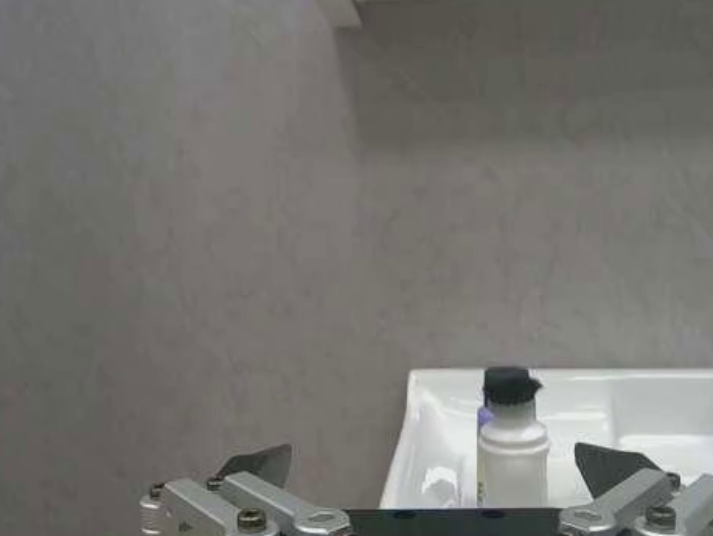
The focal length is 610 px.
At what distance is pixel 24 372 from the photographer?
73.3 centimetres

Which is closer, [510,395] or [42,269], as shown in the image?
[510,395]

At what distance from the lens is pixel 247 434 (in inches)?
27.71

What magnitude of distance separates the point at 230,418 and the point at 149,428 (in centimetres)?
9.9

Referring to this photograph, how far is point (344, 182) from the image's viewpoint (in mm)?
659

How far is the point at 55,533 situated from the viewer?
751 mm

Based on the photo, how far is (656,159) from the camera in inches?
23.79

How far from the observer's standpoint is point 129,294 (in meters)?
0.71

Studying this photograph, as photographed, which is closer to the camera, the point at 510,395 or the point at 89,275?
the point at 510,395

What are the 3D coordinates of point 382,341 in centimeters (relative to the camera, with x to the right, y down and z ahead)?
(2.9, 8.0, 66.7)

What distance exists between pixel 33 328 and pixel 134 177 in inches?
8.42

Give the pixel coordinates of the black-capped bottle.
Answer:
(511, 440)

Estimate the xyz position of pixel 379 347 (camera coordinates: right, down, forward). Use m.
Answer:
(0.026, 0.087, 0.668)

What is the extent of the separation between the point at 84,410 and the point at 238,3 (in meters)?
0.48

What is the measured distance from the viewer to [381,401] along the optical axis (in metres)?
0.67

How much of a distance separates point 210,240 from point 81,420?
0.27m

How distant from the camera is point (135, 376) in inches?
28.22
